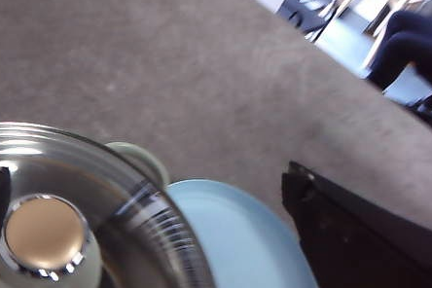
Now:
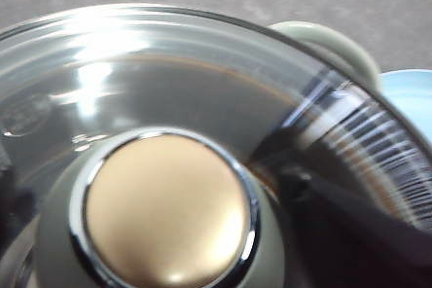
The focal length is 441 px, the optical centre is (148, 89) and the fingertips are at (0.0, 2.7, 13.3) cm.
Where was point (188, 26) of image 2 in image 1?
[57, 141]
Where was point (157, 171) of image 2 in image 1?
[41, 216]
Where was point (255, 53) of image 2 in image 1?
[101, 163]
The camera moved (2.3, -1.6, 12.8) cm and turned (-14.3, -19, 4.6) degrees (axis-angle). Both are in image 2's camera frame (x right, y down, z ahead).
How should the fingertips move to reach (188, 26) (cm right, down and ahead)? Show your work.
Same point in image 1: (57, 141)
Lens distortion: small, but the parallax is too slight for a reliable depth
Depth by eye ≈ 18.5 cm
Right of the camera = (x - centre x) × depth / focal length = (188 - 148) × 18.5 / 441 = 1.7 cm
Down from the camera = (y - centre y) × depth / focal length = (26 - 89) × 18.5 / 441 = -2.6 cm
Offset = (right, down, depth) - fingertips = (1.7, -2.6, 18.5) - (0.0, 2.7, 13.3) = (1.7, -5.3, 5.2) cm
Between the fingers? no
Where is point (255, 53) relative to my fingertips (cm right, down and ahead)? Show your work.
Same point in image 1: (101, 163)
Lens distortion: small
With the camera's turn undone = (101, 163) rotated by (14.3, 19, -4.6) degrees = (251, 49)
Shift in x = 251 - 255 = -4 px, too small to triangulate
Depth by eye ≈ 18.0 cm
Right of the camera = (x - centre x) × depth / focal length = (255 - 148) × 18.0 / 441 = 4.4 cm
Down from the camera = (y - centre y) × depth / focal length = (53 - 89) × 18.0 / 441 = -1.5 cm
Offset = (right, down, depth) - fingertips = (4.4, -1.5, 18.0) - (0.0, 2.7, 13.3) = (4.4, -4.2, 4.7) cm
Between the fingers? no
